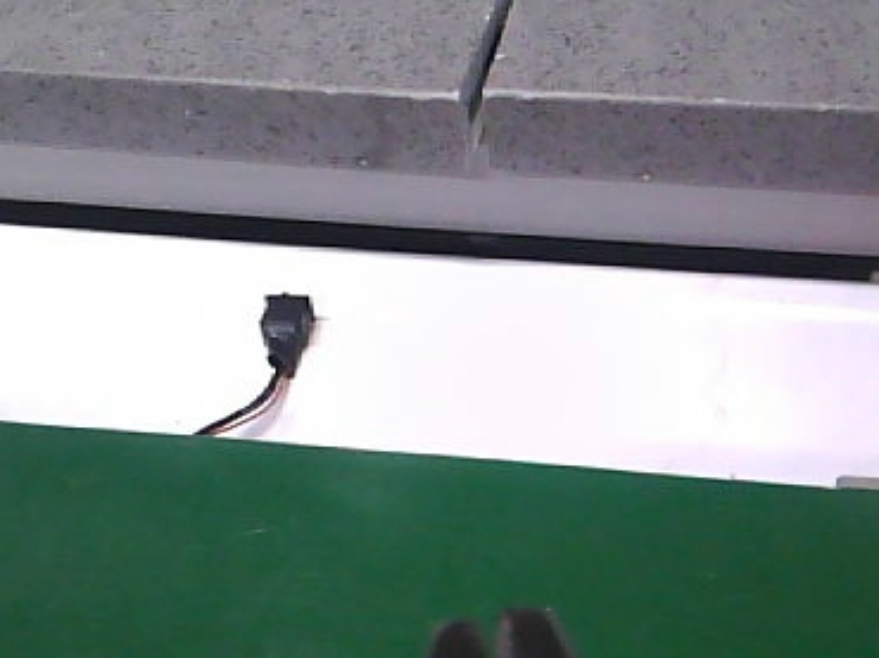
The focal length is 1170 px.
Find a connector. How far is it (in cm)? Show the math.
Position in the image: (286, 324)
Endpoints: (275, 369), (293, 295)
Span in the image = √((293 - 275)² + (369 - 295)²) = 76 px
Physical span ≈ 3.4 cm
Depth = focal length × physical span / span in the image = 1170 × 3.4 / 76 = 52.3 cm
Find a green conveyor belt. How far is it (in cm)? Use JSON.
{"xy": [86, 656], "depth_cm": 33.9}
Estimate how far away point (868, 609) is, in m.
0.332
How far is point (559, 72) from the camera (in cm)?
48.1
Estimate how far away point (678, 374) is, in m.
0.492
